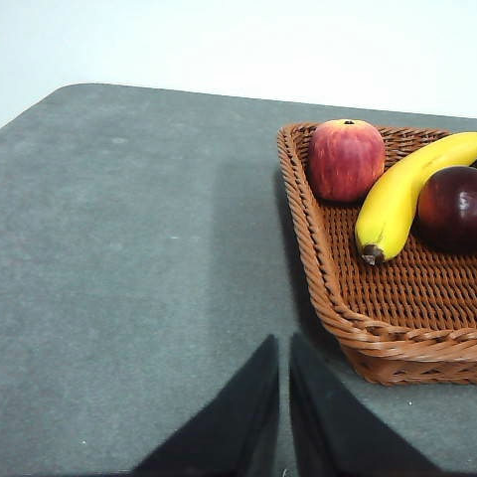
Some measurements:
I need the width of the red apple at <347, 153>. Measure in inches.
2.6 inches

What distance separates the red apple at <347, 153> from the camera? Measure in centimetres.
37.6 centimetres

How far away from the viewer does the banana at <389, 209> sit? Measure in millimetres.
338 millimetres

